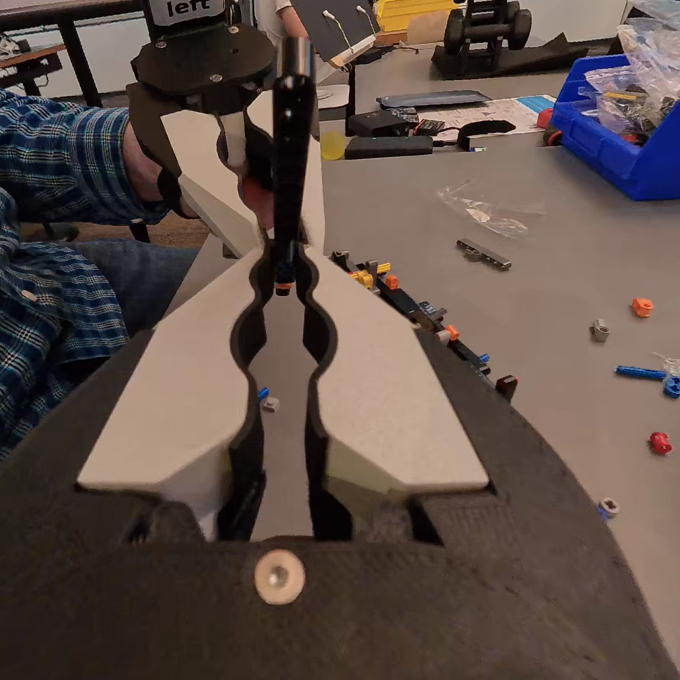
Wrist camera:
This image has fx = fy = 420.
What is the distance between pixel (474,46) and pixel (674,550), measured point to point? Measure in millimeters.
1343 millimeters or so.
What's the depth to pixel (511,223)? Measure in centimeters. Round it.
It's about 44 centimeters away.
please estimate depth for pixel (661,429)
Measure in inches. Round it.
It's 10 inches away.
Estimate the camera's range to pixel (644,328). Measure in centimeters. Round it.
That's 32 centimeters.
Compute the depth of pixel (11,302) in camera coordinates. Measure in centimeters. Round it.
I'd estimate 25 centimeters.
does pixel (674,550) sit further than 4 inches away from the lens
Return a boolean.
true
